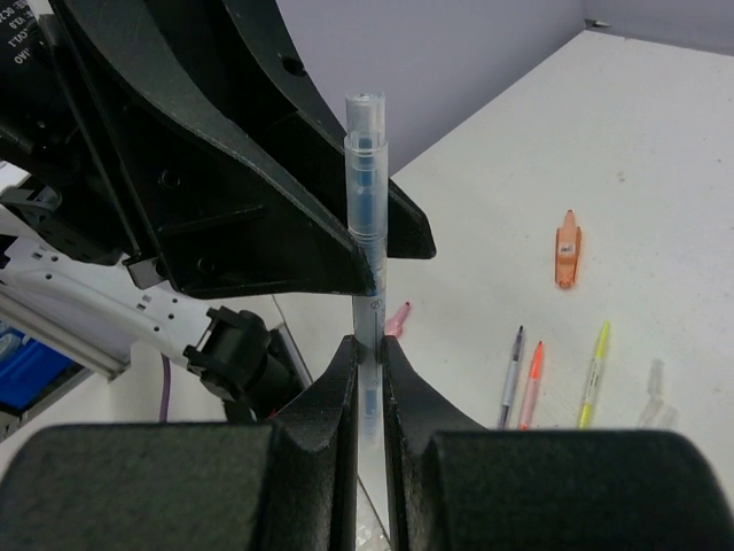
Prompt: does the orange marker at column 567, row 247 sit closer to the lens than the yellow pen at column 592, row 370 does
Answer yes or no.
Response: No.

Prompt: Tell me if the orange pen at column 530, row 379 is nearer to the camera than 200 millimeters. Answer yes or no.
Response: No.

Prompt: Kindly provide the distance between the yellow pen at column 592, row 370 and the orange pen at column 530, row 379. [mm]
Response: Approximately 57 millimeters.

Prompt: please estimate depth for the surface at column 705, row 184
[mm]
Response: Approximately 494 millimeters.

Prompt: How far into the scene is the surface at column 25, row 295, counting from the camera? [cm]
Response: Approximately 64.1 centimeters.

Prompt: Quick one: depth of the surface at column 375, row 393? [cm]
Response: Approximately 14.8 centimeters.

